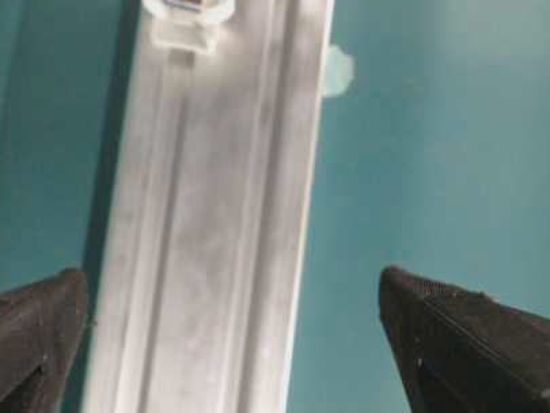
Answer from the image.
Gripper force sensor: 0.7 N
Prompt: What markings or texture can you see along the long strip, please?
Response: It has straight grooves and ridges running along its length.

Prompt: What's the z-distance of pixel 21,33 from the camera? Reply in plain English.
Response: Depth: 0.292 meters.

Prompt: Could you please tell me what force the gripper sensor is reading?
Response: 0.7 N

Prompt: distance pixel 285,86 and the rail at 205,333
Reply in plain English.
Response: Roughly 0.081 meters in a straight line.

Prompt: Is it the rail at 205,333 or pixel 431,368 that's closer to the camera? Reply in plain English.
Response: The nearer one is pixel 431,368.

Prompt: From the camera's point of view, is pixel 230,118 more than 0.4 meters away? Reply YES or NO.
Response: NO

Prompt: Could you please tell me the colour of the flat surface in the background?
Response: Teal, or blue-green

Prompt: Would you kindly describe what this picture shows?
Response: A long metal strip with a whitish fitting at its top end lies on a flat surface, with two dark gripper fingers at the lower corners of the view.

